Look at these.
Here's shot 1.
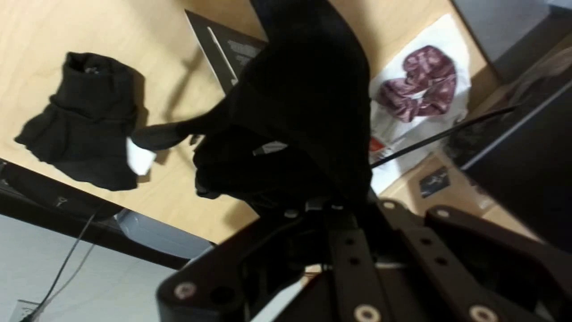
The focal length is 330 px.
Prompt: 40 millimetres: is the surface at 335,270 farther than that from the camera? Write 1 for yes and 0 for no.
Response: 1

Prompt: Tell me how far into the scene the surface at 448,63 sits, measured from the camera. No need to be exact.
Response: 419 millimetres.

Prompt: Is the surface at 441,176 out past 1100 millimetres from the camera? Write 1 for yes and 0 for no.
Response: 0

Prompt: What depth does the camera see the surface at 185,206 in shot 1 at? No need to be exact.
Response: 462 millimetres.

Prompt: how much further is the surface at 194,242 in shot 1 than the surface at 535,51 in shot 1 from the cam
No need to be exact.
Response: 652 millimetres.

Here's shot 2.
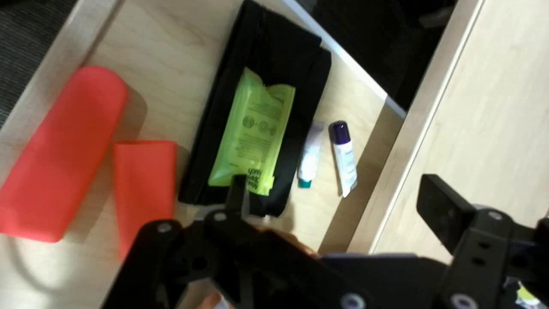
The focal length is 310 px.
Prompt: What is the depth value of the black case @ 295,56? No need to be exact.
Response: 273 millimetres.

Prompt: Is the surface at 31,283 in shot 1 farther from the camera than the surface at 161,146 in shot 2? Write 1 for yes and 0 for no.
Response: 1

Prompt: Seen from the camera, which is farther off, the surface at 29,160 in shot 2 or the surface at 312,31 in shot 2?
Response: The surface at 312,31 in shot 2.

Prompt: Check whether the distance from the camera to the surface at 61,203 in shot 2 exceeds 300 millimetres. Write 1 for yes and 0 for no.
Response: 0

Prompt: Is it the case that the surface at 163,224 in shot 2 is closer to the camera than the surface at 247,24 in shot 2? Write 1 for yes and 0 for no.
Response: 1

